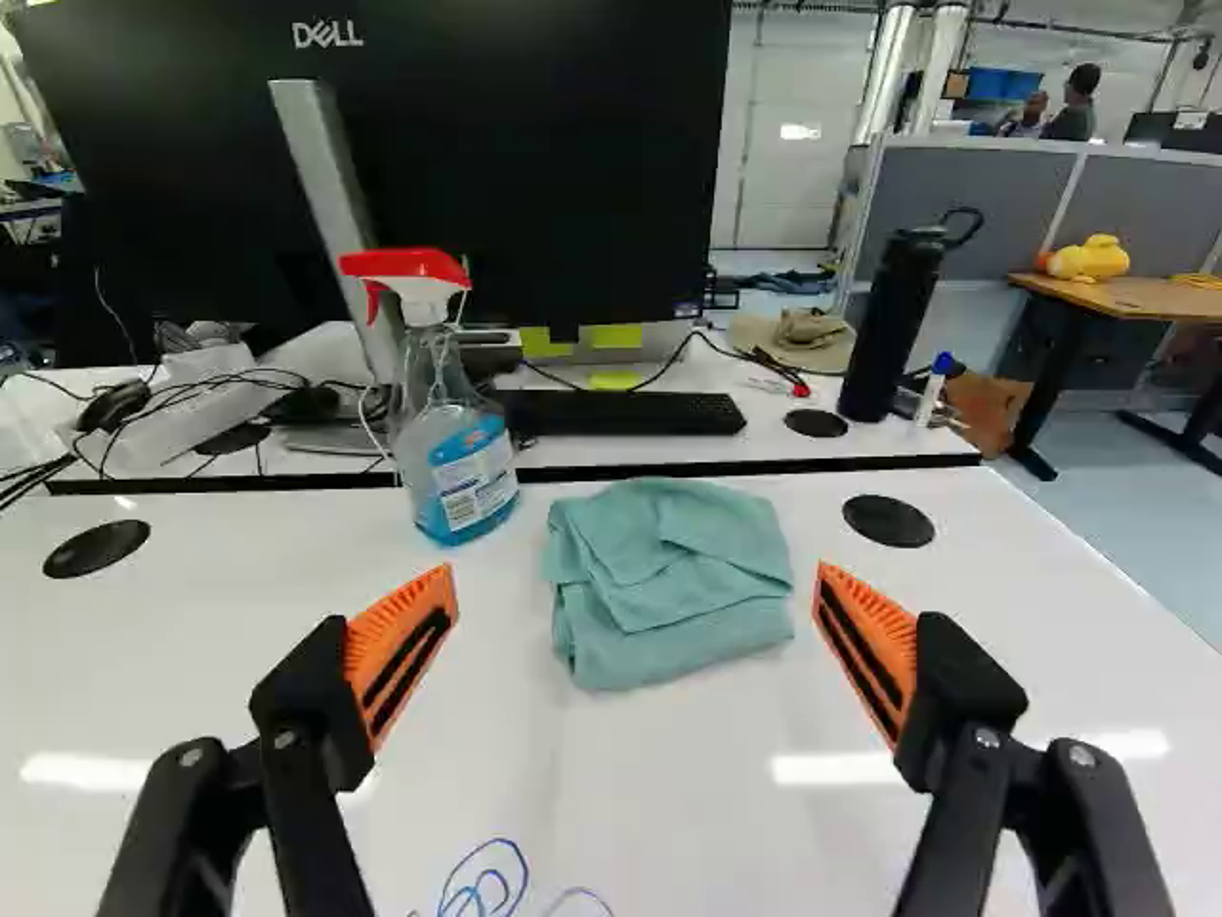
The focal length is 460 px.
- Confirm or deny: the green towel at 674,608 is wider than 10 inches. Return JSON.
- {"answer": false}
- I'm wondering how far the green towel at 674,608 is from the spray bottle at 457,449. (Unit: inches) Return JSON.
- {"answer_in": 10}
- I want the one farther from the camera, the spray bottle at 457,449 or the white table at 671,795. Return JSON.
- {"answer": "spray bottle"}
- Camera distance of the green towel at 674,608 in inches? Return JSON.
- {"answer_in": 15}
